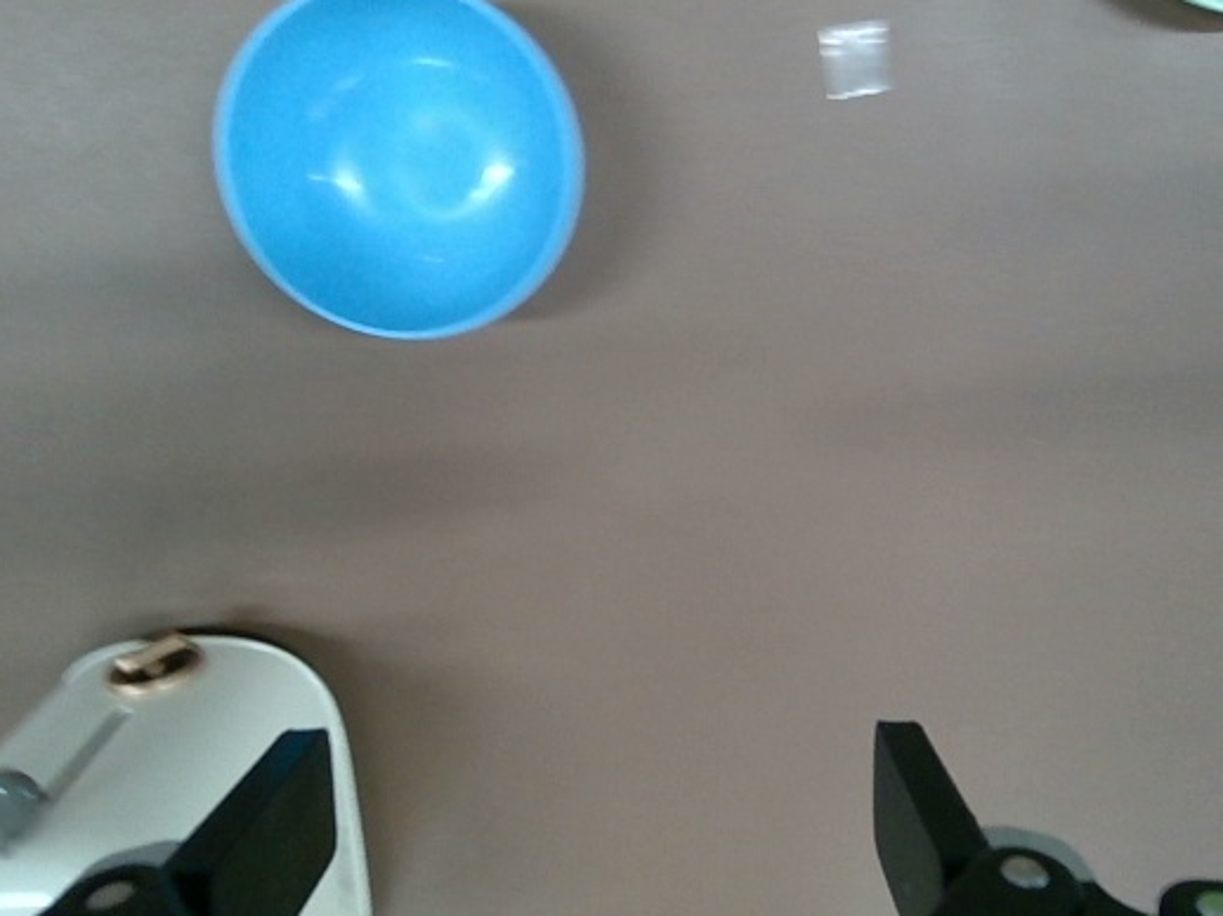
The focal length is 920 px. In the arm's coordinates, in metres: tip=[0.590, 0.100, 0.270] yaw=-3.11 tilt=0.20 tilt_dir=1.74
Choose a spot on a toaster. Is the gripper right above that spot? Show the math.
Toaster: pixel (142, 789)
Going straight down, the gripper lands at: (626, 365)
Offset right in the picture ≈ -0.184 m
Offset up in the picture ≈ -0.129 m
Picture right, in the arm's axes = (cos(yaw), sin(yaw)) = (cos(-3.11), sin(-3.11)) = (-1.000, -0.032)
Picture up, in the arm's axes = (-sin(yaw), cos(yaw)) = (0.032, -1.000)
Move = offset right × picture right + offset up × picture up = -0.184 × (-1.000, -0.032) + (-0.129) × (0.032, -1.000) = (0.180, 0.135) m
Goal = tip + move = (0.590, 0.100) + (0.180, 0.135) = (0.770, 0.235) m
Length of the move = √(0.180² + 0.135²) = 0.225 m
Lined up (within 0.02 m)? 0.225 ≥ 0.02, so no
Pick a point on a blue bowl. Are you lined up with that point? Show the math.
Blue bowl: pixel (400, 154)
Going straight down, the gripper lands at: (626, 365)
Offset right in the picture ≈ -0.093 m
Offset up in the picture ≈ 0.096 m
Picture right, in the arm's axes = (cos(yaw), sin(yaw)) = (cos(-3.11), sin(-3.11)) = (-1.000, -0.032)
Picture up, in the arm's axes = (-sin(yaw), cos(yaw)) = (0.032, -1.000)
Move = offset right × picture right + offset up × picture up = -0.093 × (-1.000, -0.032) + 0.096 × (0.032, -1.000) = (0.096, -0.093) m
Goal = tip + move = (0.590, 0.100) + (0.096, -0.093) = (0.686, 0.007) m
Length of the move = √(0.096² + (-0.093)²) = 0.134 m
Lined up (within 0.02 m)? 0.134 ≥ 0.02, so no
